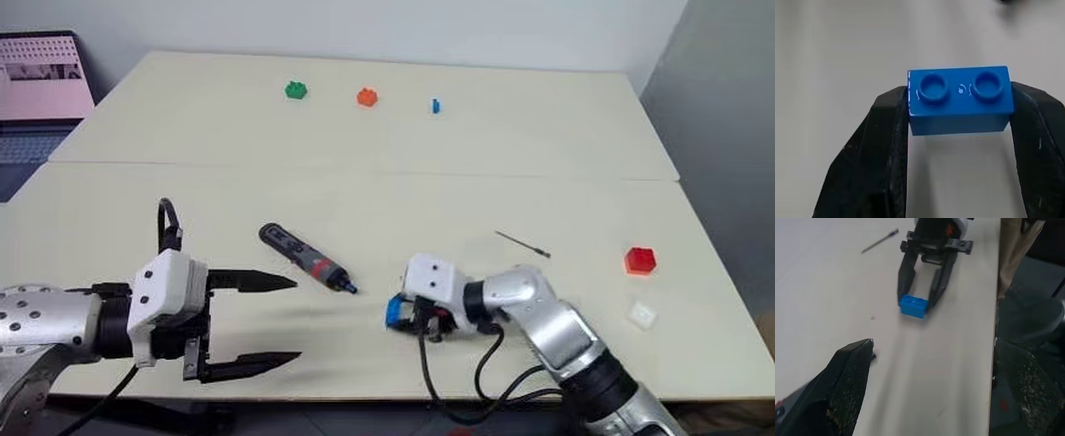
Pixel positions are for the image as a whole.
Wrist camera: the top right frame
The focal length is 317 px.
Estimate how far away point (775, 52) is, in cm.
16.5
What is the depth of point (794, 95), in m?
0.15
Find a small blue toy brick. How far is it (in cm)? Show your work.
Pixel: (959, 99)
Endpoints: (909, 103), (1012, 98)
Span in pixels = √((1012 - 909)² + (103 - 98)²) = 103 px
True span ≈ 3.0 cm
Distance = focal length × true span / span in pixels = 317 × 3.0 / 103 = 9.2 cm
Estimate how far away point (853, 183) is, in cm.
6.2
